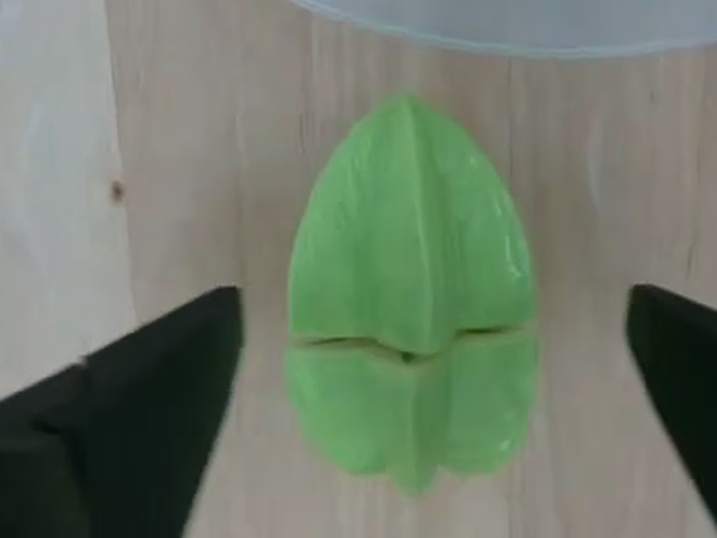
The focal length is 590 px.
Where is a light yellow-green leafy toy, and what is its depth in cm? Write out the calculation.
Position in the image: (412, 293)
Edge pixels: (289, 295), (535, 295)
Span in pixels = 535 − 289 = 246 px
True span ≈ 4.7 cm
Distance = focal length × true span / span in pixels = 590 × 4.7 / 246 = 11.3 cm
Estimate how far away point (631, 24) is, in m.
0.137
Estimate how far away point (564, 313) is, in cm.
14.8
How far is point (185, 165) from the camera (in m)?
0.142
